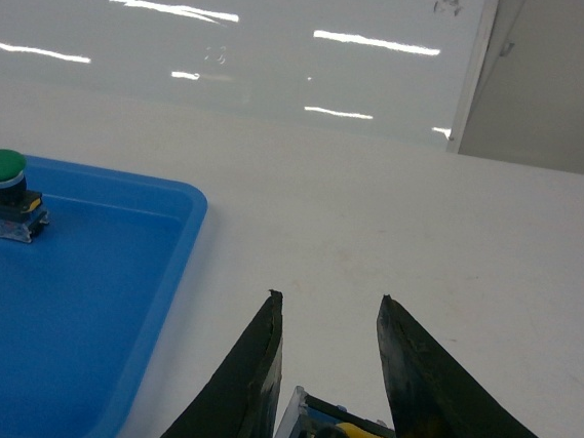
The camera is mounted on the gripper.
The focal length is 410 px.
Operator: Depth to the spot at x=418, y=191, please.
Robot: It's 52.1cm away.
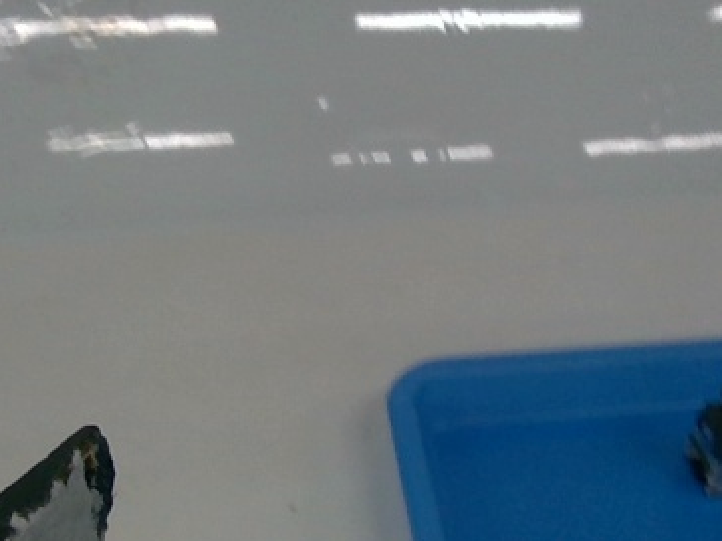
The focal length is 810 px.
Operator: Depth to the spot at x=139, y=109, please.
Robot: It's 58.7cm away.
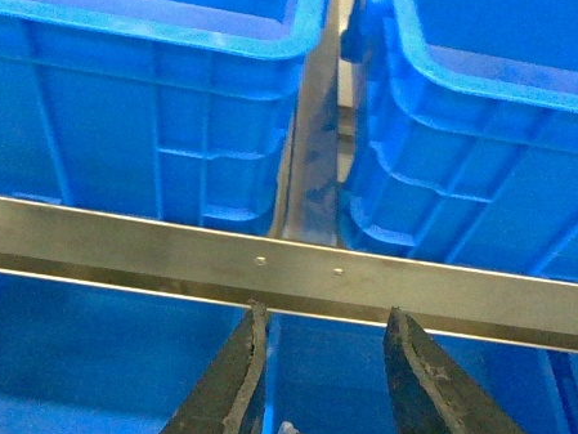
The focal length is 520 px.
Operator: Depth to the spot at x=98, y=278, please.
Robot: It's 40.0cm away.
